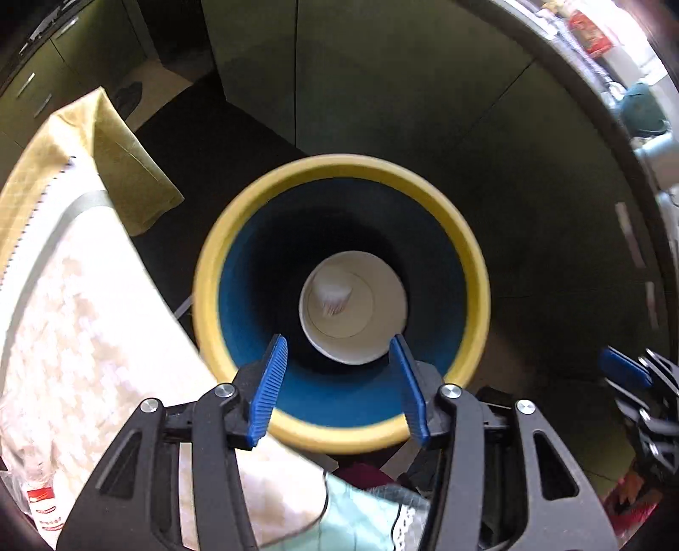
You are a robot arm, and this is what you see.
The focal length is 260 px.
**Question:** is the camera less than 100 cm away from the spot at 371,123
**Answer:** Yes.

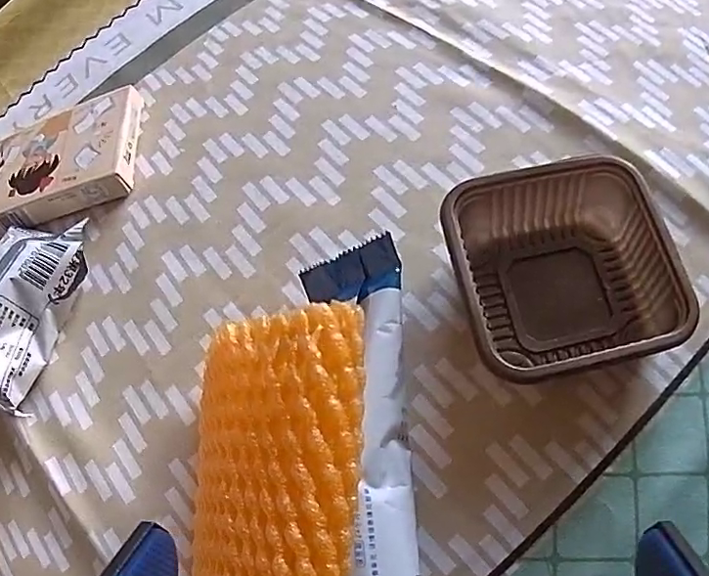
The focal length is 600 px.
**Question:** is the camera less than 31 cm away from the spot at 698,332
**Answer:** Yes.

